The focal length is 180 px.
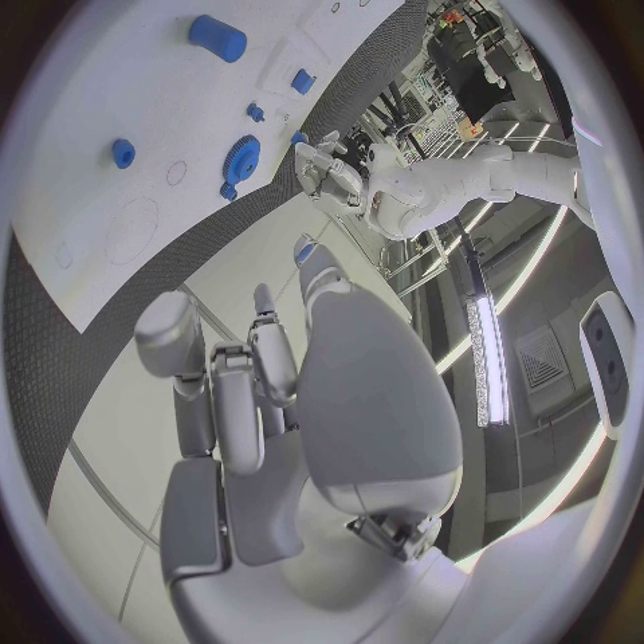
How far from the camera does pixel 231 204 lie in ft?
0.980

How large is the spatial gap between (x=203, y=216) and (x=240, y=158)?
0.096 metres

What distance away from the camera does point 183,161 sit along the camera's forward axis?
123 mm

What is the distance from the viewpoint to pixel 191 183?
156 millimetres

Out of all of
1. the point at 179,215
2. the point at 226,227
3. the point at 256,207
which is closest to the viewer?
the point at 179,215

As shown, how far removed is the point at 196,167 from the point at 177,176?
0.026 metres

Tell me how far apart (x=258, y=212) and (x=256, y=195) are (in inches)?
3.97

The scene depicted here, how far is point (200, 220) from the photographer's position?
0.235 metres

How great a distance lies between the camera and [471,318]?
52.8 centimetres

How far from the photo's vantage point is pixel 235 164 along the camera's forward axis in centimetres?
19.1

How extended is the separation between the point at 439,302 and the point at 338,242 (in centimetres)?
220.2

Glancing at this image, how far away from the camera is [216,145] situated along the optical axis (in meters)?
0.149

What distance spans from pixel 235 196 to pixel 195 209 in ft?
0.206

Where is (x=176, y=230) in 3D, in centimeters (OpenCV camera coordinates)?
(-19.0, -10.2, 19.1)

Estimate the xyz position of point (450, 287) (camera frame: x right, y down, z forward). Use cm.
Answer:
(219.1, -46.5, 248.2)

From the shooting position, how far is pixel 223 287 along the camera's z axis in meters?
0.990

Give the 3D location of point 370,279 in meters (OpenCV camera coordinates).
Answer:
(0.433, -0.276, 1.387)

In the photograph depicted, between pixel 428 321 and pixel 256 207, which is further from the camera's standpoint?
pixel 428 321

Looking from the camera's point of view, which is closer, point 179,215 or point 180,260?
point 179,215

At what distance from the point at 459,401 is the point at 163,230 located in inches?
115.52

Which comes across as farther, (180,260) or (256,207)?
(256,207)

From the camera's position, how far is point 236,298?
1054 mm

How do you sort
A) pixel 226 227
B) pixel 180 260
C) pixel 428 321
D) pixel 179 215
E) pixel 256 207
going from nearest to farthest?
1. pixel 179 215
2. pixel 180 260
3. pixel 226 227
4. pixel 256 207
5. pixel 428 321
